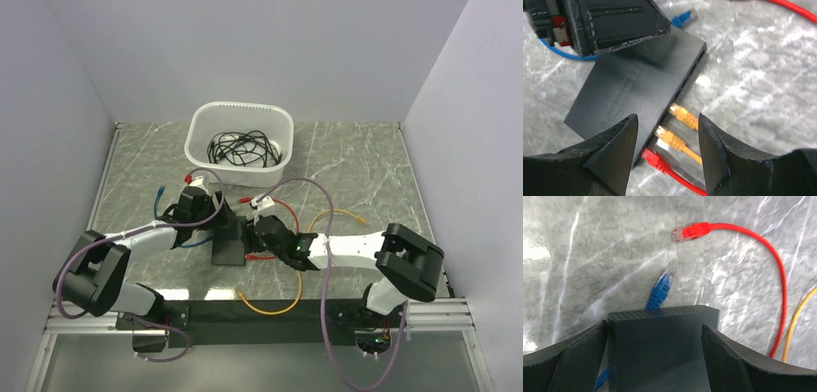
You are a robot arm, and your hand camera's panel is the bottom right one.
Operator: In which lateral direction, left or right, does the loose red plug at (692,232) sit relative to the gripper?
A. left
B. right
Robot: B. right
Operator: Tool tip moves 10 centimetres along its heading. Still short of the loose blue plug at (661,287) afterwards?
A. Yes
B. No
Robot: B. No
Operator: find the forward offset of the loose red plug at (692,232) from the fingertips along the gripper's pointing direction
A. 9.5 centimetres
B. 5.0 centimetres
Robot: A. 9.5 centimetres
